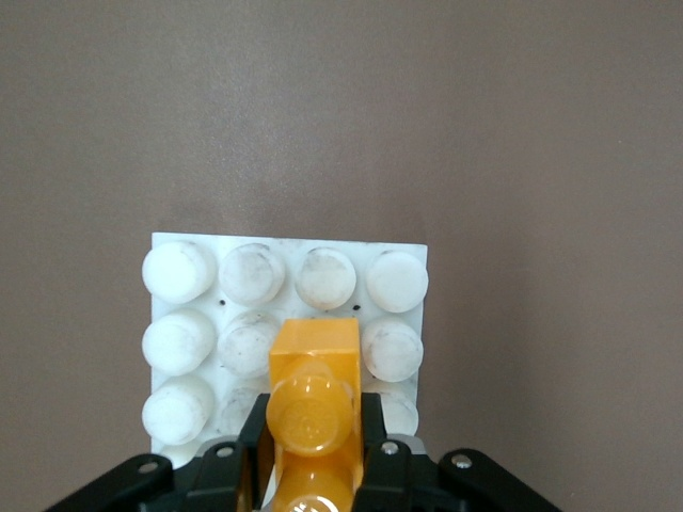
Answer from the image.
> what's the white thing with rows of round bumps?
It looks like a studded toy building-block baseplate.
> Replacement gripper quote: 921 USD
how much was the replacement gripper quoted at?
921 USD
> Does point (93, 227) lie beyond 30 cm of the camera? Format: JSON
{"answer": false}
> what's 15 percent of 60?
9
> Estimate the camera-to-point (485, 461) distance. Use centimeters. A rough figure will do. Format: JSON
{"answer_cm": 11}
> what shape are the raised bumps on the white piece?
They're round, like short cylinders.
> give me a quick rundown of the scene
A black gripper is holding a glossy orange-yellow toy brick over a white studded plate. The plate sits on a plain brown surface, and the rest of the view is empty.
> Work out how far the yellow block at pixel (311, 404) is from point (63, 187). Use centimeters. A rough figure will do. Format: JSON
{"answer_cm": 16}
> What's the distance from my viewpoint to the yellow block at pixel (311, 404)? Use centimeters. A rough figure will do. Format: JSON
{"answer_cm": 13}
